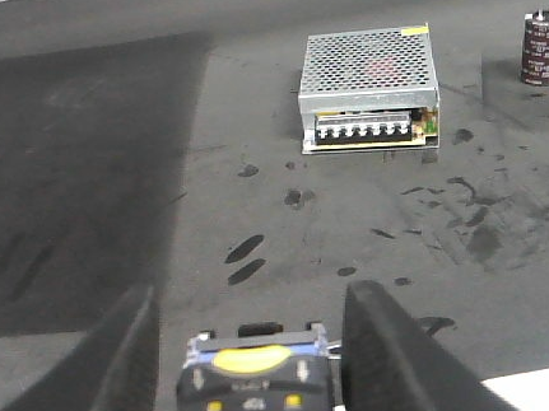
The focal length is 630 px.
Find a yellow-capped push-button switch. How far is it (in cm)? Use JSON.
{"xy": [254, 360], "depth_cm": 11.0}
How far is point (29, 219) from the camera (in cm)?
45.7
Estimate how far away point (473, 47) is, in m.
0.560
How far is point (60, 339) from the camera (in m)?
0.359
